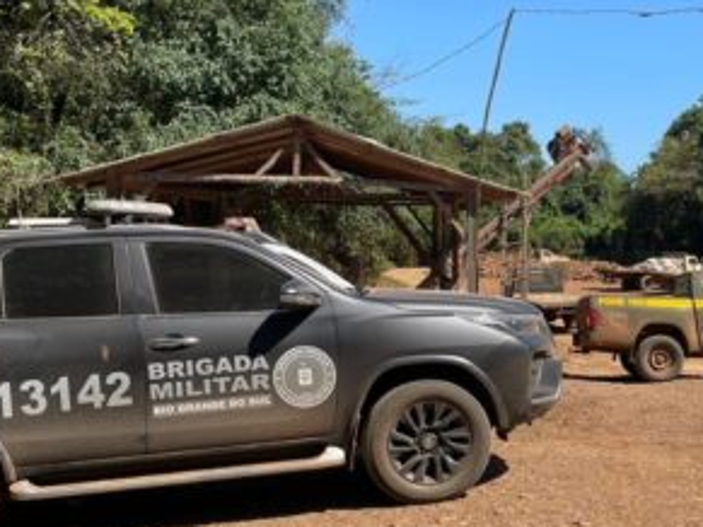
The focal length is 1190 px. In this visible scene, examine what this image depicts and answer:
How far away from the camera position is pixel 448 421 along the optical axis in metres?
7.43

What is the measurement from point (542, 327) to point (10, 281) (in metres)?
3.37

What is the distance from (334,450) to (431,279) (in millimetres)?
11312

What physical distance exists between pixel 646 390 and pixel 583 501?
7.50 meters

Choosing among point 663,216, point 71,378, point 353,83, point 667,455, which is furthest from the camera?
point 663,216

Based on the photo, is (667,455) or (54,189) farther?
(54,189)

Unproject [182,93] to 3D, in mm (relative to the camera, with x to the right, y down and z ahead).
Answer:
(-2810, -2859, 20615)

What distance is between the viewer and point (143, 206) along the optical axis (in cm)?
822

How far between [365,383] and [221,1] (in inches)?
595

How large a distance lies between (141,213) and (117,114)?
12002 millimetres

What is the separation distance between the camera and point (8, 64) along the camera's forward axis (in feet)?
54.9

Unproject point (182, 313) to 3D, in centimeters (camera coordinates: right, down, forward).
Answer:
(-99, 30, 719)

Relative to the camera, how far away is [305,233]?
76.6 feet

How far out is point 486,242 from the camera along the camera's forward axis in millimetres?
24364

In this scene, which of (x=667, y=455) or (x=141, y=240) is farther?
(x=667, y=455)

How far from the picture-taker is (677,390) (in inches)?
570

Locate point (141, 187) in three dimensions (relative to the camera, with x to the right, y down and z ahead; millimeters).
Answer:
(-2656, -965, 15676)

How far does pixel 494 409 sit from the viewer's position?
299 inches

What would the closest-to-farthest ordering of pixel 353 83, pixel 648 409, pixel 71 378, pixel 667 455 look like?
1. pixel 71 378
2. pixel 667 455
3. pixel 648 409
4. pixel 353 83

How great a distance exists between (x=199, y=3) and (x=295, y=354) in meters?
14.8

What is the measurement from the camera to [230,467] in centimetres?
719

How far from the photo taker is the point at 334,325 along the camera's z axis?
730 cm

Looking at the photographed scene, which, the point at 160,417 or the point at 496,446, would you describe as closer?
the point at 160,417
